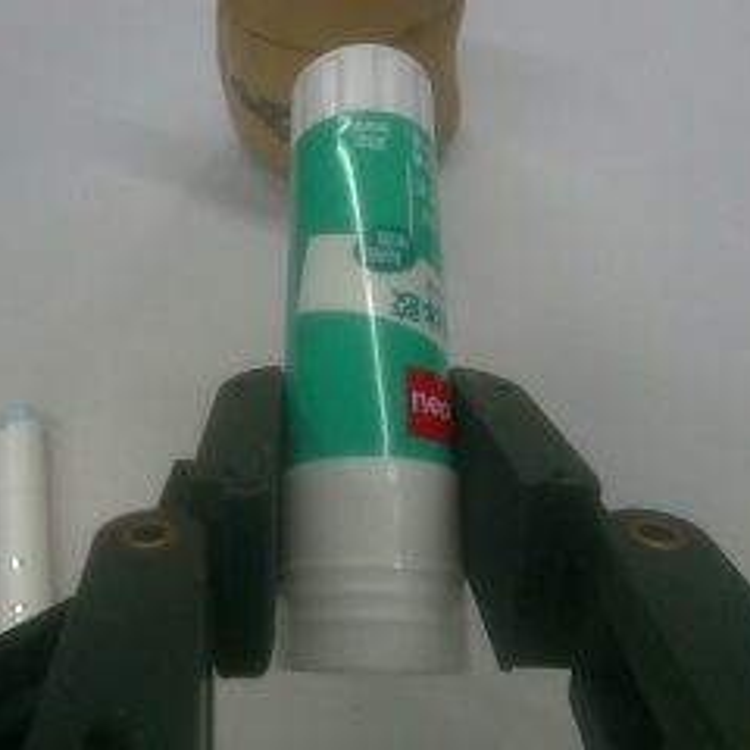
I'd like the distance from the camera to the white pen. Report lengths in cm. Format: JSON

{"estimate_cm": 17.5}

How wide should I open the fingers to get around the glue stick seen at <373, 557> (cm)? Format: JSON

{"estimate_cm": 2.0}

